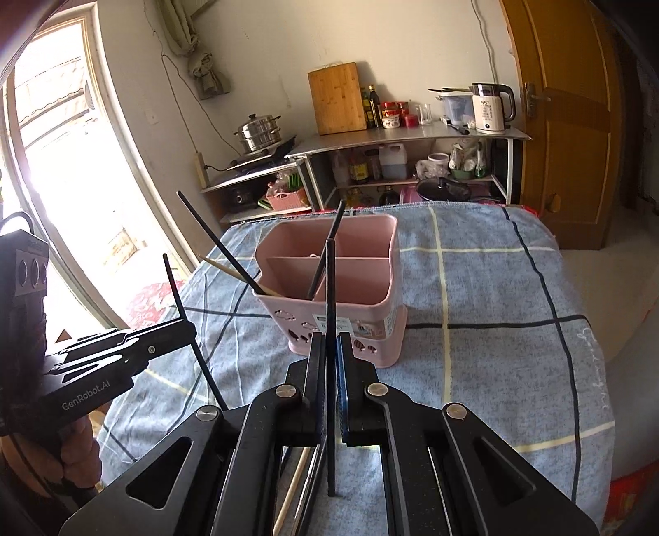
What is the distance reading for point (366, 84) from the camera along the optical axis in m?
1.176

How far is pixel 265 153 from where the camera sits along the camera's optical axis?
1210 millimetres

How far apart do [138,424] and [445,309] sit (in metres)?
0.509

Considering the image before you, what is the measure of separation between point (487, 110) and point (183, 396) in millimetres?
1343

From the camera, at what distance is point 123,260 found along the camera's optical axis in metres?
3.086

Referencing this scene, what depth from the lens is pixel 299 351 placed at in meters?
0.324

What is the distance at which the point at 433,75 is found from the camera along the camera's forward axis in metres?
1.012

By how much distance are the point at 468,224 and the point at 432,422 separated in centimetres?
45.0

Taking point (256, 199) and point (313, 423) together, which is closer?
point (313, 423)

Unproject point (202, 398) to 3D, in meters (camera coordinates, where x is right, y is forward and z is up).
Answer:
(-0.177, 0.299, -0.172)

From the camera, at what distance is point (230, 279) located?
50.1 cm

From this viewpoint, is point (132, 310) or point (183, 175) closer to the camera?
point (183, 175)

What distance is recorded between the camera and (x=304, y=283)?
0.285m

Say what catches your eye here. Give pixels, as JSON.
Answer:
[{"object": "black chopstick", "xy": [330, 371]}]

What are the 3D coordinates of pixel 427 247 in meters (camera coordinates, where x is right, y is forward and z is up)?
(0.172, 0.411, 0.051)

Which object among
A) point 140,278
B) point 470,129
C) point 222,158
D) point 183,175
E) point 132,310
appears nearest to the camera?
point 470,129

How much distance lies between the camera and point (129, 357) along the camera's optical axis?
105 mm

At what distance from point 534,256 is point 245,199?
5.175 ft
